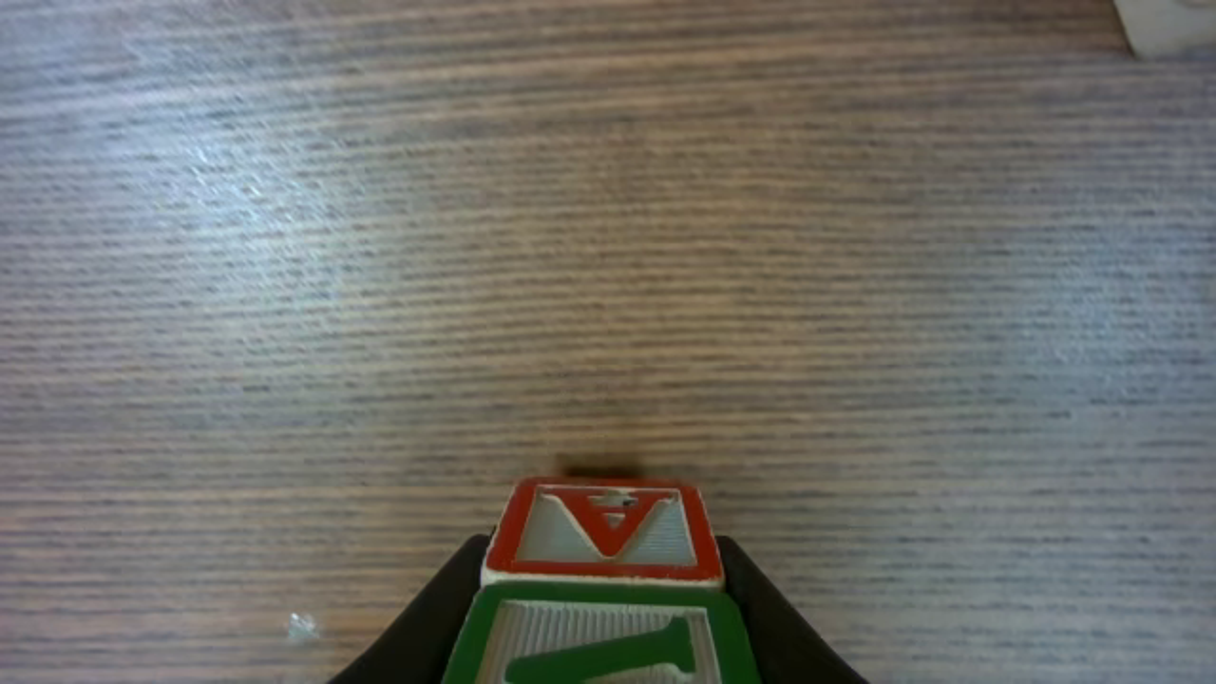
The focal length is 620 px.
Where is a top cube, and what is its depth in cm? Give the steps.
Position in the image: (589, 531)
Edges: (497, 530), (712, 534)
Apparent span = sqrt((712 - 497)^2 + (534 - 530)^2) = 215 px
True span: about 2.9 cm
Distance = focal length * true span / apparent span = 620 * 2.9 / 215 = 8.4 cm
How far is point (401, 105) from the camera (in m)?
0.103
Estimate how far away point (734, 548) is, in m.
0.086
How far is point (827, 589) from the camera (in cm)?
11.6
